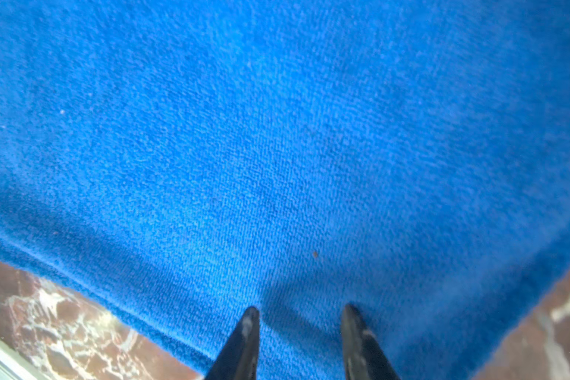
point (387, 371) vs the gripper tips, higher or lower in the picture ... lower
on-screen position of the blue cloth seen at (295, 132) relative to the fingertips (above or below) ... above
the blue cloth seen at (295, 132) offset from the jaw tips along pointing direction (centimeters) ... 2.0
